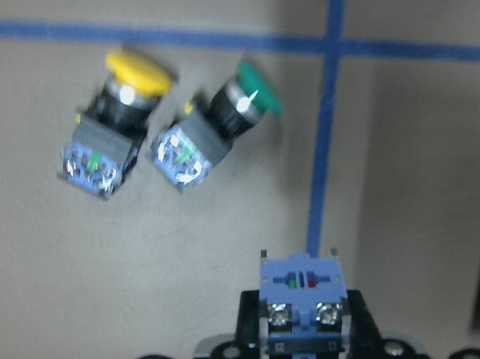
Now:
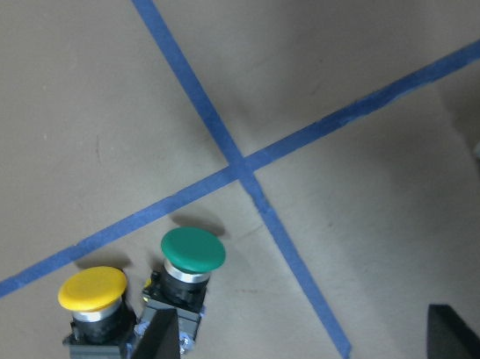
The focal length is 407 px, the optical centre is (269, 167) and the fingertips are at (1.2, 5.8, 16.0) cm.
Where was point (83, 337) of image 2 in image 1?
[102, 114]
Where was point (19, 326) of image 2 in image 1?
[18, 79]
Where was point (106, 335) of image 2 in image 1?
[125, 128]
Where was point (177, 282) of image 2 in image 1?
[231, 108]
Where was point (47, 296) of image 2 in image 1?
[68, 65]
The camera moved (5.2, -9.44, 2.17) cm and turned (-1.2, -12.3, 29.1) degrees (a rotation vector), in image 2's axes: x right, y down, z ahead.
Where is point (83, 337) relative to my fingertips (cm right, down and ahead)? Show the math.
Match in image 1: (102, 114)
Lens distortion: small
Corrected for the turn = (102, 114) rotated by (1.2, 12.3, -29.1) degrees = (187, 171)
Parallax in y = 171 - 337 = -166 px
Pixels from centre = 171 - 167 = 4 px
Depth = (focal length · move down - pixels from centre · move ahead) / parallax = (407 · (-9.44) - 4 · 2.17) / (-166) = (-3842.08 - 8.68) / (-166) = -3850.76 / (-166) = 23.2 cm
Right of the camera = (x - centre x) · depth / focal length = (83 - 269) · 23.2 / 407 = -10.6 cm
Down from the camera = (y - centre y) · depth / focal length = (337 - 167) · 23.2 / 407 = 9.7 cm
From the fingertips = (right, down, depth) - fingertips = (-10.6, 9.7, 23.2) - (1.2, 5.8, 16.0) = (-11.8, 3.9, 7.2) cm
Would closing now pinch that exact spot? no
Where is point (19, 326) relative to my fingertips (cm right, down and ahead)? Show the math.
Match in image 1: (18, 79)
Lens distortion: small
Corrected for the turn = (18, 79) rotated by (1.2, 12.3, -29.1) degrees = (111, 179)
Parallax in y = 179 - 326 = -147 px
Pixels from centre = 179 - 167 = 12 px
Depth = (focal length · move down - pixels from centre · move ahead) / parallax = (407 · (-9.44) - 12 · 2.17) / (-147) = (-3842.08 - 26.04) / (-147) = -3868.12 / (-147) = 26.3 cm
Right of the camera = (x - centre x) · depth / focal length = (19 - 269) · 26.3 / 407 = -16.2 cm
Down from the camera = (y - centre y) · depth / focal length = (326 - 167) · 26.3 / 407 = 10.3 cm
From the fingertips = (right, down, depth) - fingertips = (-16.2, 10.3, 26.3) - (1.2, 5.8, 16.0) = (-17.4, 4.5, 10.3) cm
Would closing now pinch that exact spot? no
